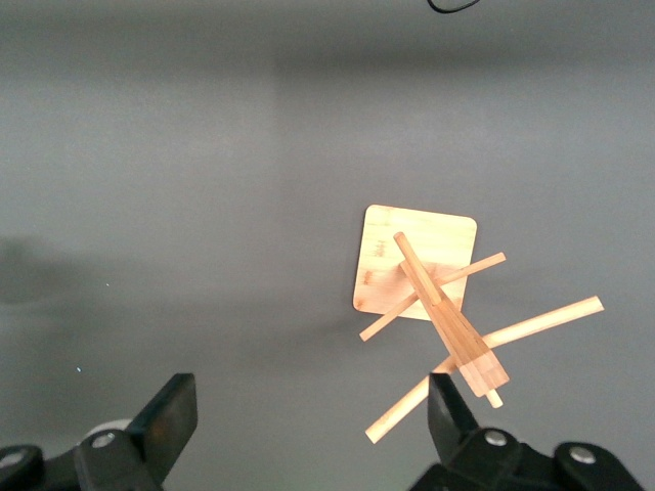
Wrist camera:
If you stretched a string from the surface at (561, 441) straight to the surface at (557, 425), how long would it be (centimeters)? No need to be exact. 3 cm
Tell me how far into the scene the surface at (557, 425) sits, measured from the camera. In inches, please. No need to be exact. 24 in
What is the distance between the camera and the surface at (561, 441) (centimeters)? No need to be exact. 63 cm
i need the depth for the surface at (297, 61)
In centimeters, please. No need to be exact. 55 cm
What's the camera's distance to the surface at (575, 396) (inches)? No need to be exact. 24 in
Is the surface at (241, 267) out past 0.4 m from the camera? yes
